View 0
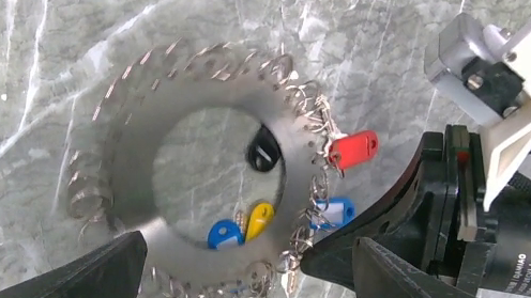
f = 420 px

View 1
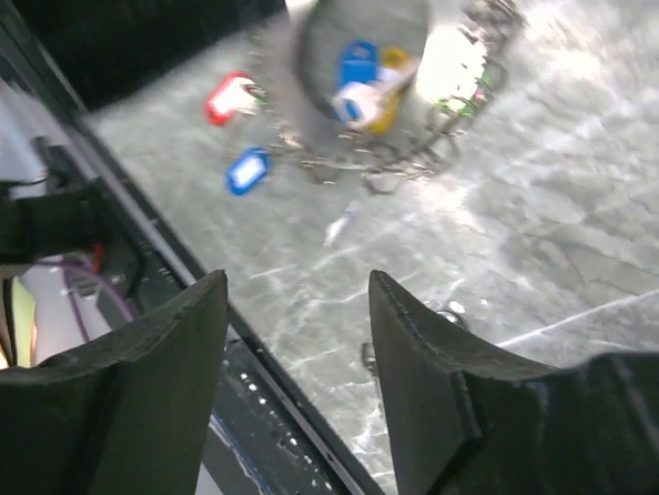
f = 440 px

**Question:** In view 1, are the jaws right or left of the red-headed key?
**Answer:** Right.

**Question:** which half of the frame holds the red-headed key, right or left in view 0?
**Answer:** Right.

